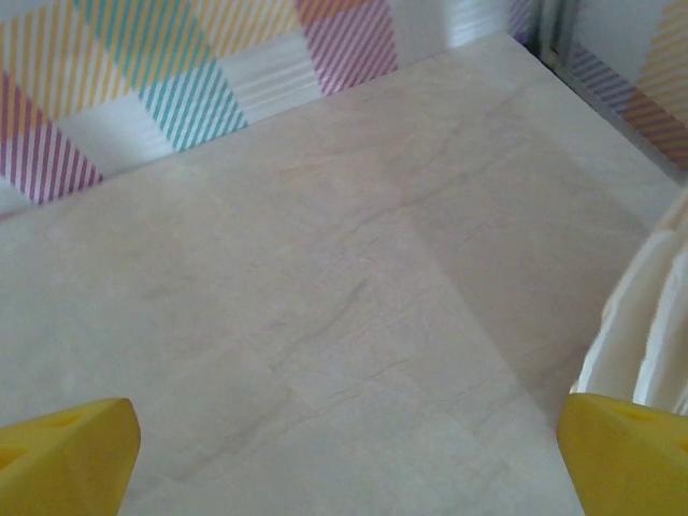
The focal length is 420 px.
depth from camera for the surface at 333,332
No need to be exact. -> 30 cm.
depth from camera for the surface at 328,333
No need to be exact. -> 30 cm.
depth from camera for the surface at 241,302
No need to be exact. -> 34 cm.
depth from camera for the surface at 145,22
No need to be exact. -> 37 cm.
depth from camera for the surface at 91,255
No need to be exact. -> 41 cm.
